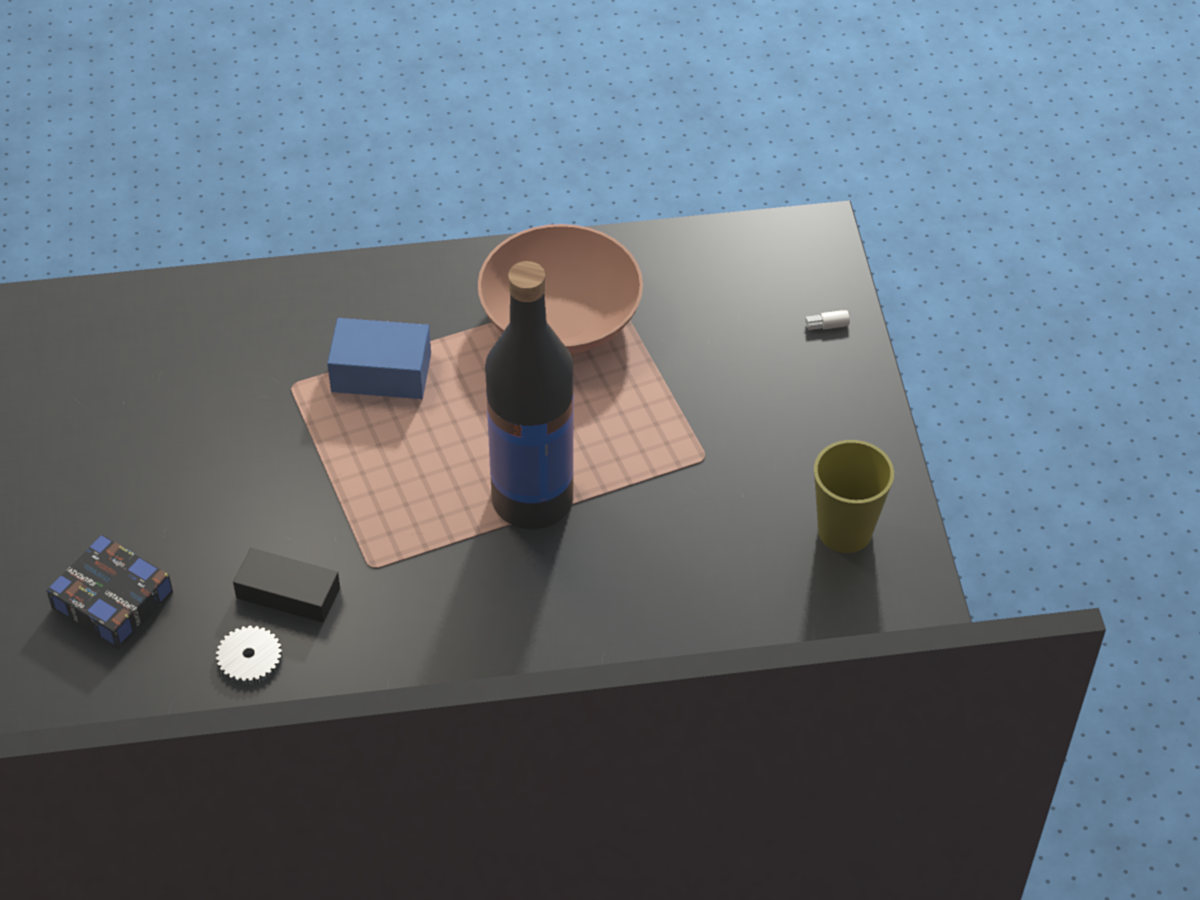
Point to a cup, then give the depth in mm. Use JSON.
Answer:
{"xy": [850, 493], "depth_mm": 2135}

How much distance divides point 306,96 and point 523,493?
1.433 meters

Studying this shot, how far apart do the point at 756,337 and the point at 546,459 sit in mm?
323

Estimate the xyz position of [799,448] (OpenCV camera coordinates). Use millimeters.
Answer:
(187, -1, 2199)

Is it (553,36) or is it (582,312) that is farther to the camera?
(553,36)

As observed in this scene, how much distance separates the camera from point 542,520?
212.8 cm

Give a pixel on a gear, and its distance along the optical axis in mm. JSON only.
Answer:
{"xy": [254, 665], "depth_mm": 2034}

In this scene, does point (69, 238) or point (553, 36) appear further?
point (553, 36)

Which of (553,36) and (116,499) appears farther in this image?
(553,36)

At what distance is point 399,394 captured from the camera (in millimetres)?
2227

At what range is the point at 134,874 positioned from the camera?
180.1 centimetres

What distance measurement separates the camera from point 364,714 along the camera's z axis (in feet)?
5.484

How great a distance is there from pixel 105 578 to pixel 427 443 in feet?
1.073

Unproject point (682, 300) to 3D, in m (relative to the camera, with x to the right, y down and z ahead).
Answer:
(0.082, -0.148, 2.314)

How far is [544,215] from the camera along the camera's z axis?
3226 millimetres

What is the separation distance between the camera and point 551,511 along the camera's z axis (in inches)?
83.56

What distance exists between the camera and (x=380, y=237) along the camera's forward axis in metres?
3.199

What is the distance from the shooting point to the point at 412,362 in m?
2.202

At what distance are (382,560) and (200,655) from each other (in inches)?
7.25
